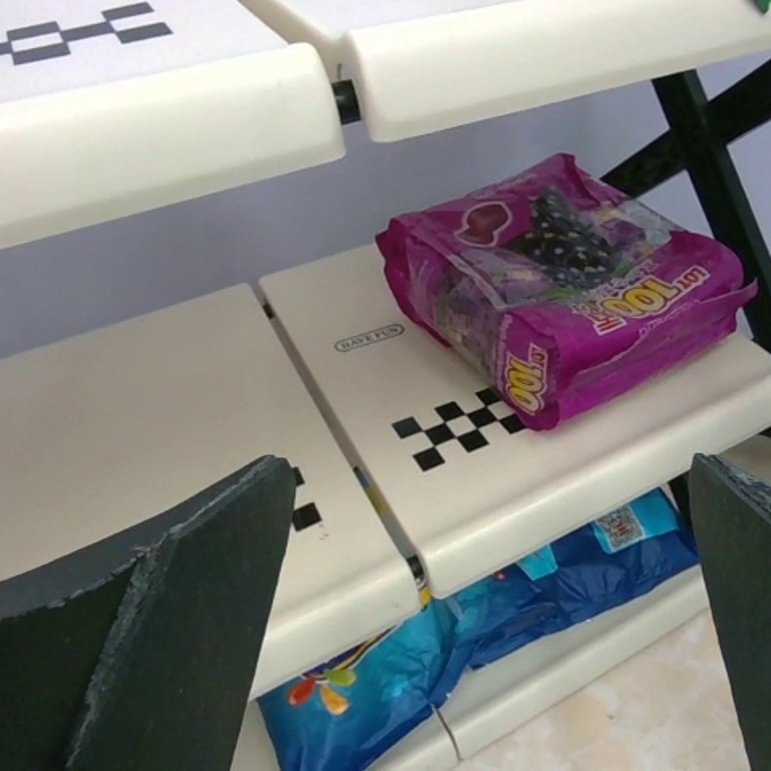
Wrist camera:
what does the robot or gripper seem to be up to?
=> it looks like the open gripper is reaching toward the shelves, maybe to pick up or place a package.
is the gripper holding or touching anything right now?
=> no, it looks empty
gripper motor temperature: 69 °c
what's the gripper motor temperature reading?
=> the gripper motor is at 69 °c.
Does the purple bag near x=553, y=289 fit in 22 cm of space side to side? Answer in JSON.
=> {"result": true}
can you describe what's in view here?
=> there's a white plastic shelf unit with black checkered patterns and a dark frame, standing by a pale wall. a shiny purple package with yellow '100' lettering sits on the middle shelf, and a blue package lies on the shelf below. two dark gripper fingers stick in from the left and right edges.
